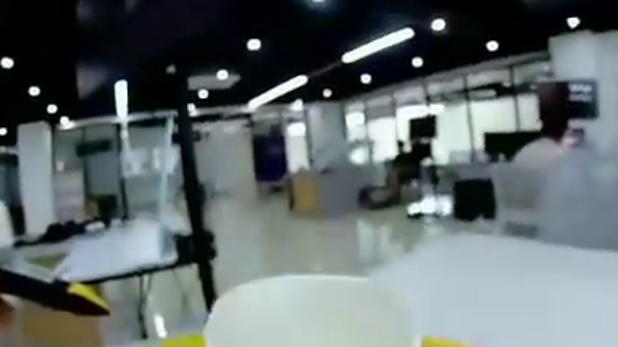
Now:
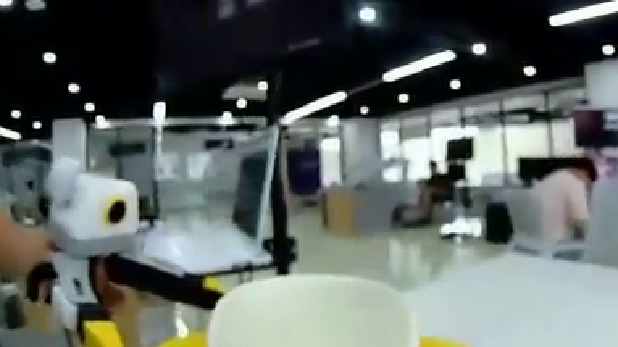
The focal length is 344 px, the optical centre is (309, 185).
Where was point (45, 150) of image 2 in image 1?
[12, 156]
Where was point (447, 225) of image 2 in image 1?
[415, 204]
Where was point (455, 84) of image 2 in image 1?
[417, 62]
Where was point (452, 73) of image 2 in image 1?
[413, 51]
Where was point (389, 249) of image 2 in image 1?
[357, 231]
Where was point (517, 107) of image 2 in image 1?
[482, 83]
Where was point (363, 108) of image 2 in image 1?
[326, 91]
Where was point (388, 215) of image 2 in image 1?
[354, 197]
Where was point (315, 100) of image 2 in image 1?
[276, 86]
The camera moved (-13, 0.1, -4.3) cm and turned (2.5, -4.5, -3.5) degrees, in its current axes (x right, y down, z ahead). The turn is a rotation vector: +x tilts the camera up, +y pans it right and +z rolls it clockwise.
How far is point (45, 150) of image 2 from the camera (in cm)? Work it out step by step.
Same point in image 1: (12, 156)
Lens distortion: too large to triangulate
Depth ≈ 527.2 cm
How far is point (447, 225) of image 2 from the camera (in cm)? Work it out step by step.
Same point in image 1: (415, 204)
Lens distortion: too large to triangulate
Depth ≈ 541.7 cm
